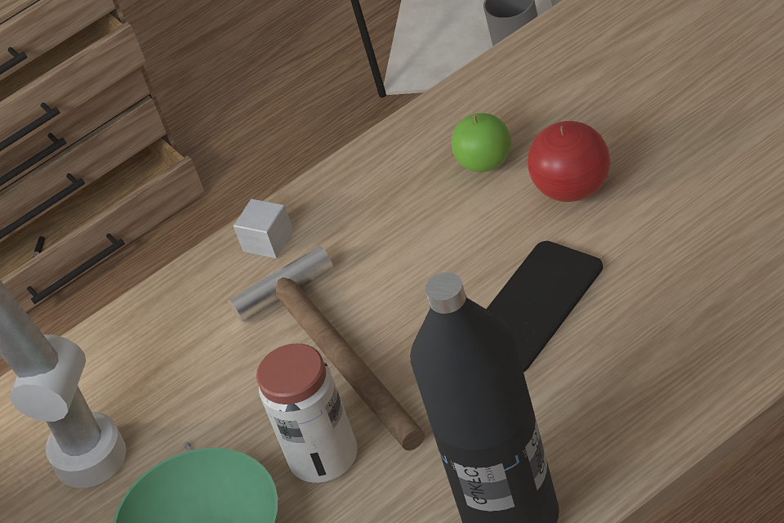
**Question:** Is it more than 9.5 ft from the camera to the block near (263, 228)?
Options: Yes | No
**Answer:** No

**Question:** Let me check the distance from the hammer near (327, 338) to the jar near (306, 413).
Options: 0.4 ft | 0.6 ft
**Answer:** 0.6 ft

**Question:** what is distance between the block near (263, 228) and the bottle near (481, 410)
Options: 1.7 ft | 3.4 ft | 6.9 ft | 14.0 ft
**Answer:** 1.7 ft

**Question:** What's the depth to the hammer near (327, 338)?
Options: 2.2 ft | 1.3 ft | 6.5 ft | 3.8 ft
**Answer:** 6.5 ft

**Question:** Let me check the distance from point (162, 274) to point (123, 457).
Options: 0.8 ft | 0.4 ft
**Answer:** 0.8 ft

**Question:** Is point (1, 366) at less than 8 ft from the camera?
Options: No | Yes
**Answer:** No

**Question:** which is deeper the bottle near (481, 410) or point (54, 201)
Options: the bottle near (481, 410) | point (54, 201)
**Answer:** point (54, 201)

